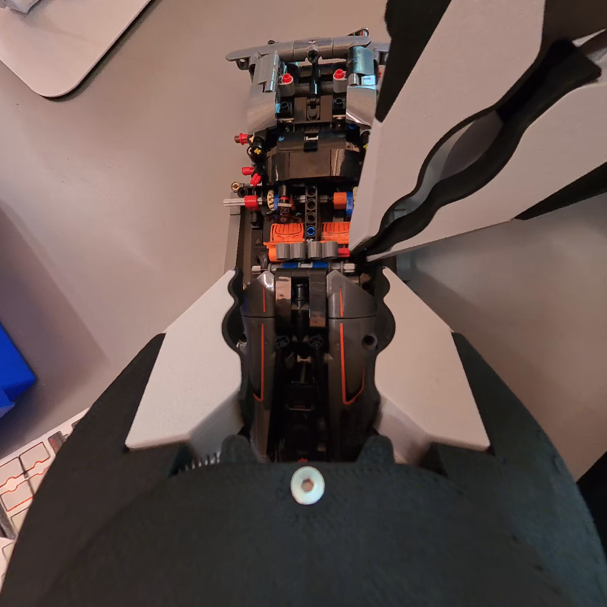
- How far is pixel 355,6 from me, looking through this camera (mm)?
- 196mm
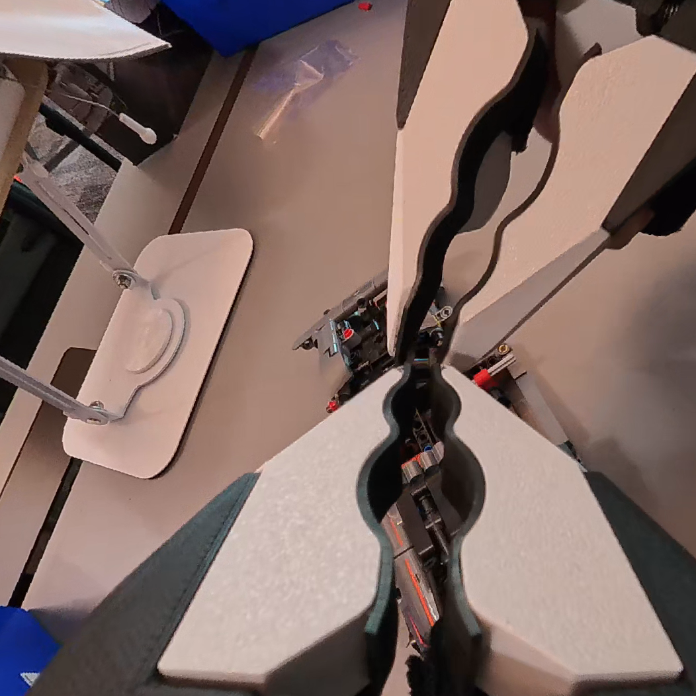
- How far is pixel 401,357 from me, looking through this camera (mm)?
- 169mm
